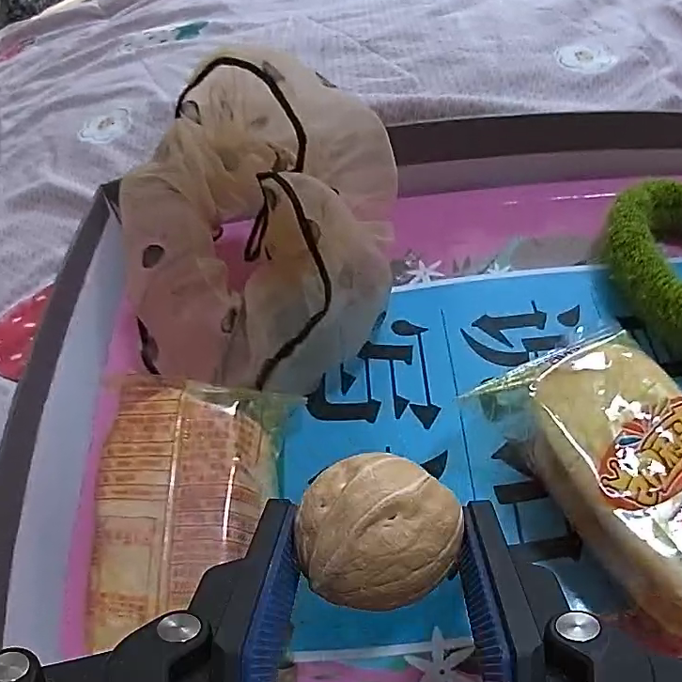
1. Numbering them 1 and 2 from the right in this photo, which gets number 1, the walnut or the orange packet at x=174, y=503?
the walnut
2. If I add a logo on one half, which half keeps it off the orange packet at x=174, y=503, left or right?
right
3. If a point cloud filter discards everything beyond a cutoff distance, which of the walnut or the beige scrunchie could survive while the other is cut?
the walnut
4. To widen the gap between the yellow cake packet at x=667, y=485 and the walnut by nudging only the walnut, which side of the walnut do you touch, right or left, in the camera's view?
right
